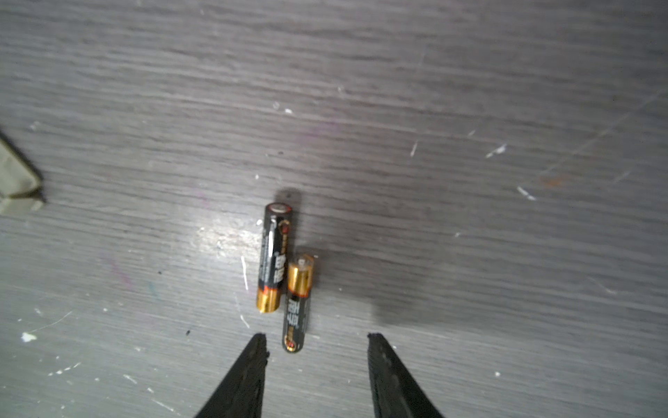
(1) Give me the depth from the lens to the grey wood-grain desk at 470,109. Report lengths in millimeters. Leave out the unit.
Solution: 72
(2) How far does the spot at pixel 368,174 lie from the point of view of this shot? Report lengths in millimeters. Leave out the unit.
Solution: 83
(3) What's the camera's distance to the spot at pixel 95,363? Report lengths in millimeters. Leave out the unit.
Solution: 142
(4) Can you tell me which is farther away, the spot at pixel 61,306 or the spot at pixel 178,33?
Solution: spot at pixel 61,306
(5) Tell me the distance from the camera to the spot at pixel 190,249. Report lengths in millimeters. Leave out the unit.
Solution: 104
